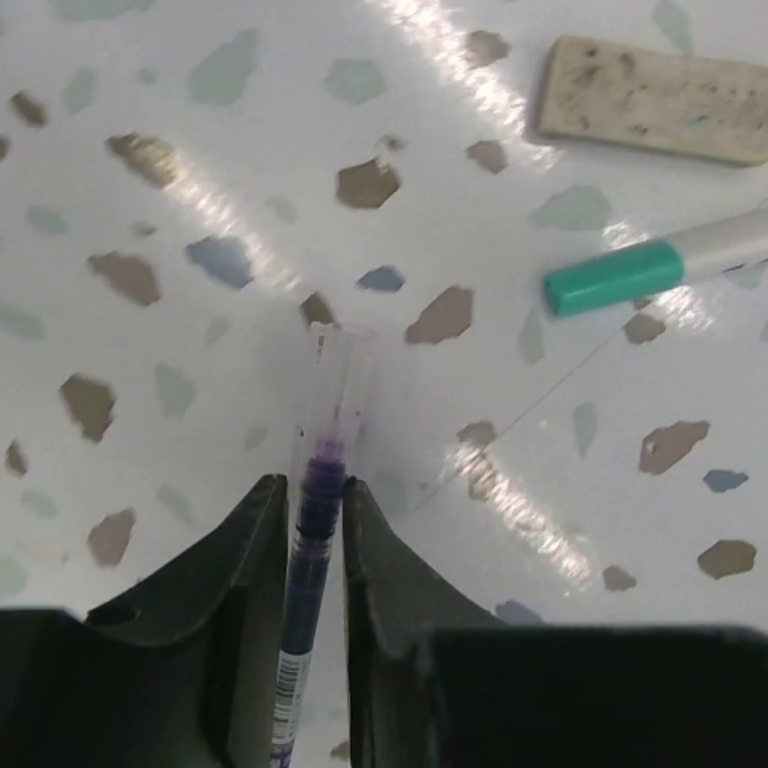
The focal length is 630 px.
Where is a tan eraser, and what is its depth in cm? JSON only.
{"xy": [621, 95], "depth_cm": 14.1}
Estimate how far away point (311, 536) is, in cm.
15.0
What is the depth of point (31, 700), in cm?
3.3
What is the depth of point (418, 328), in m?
0.166
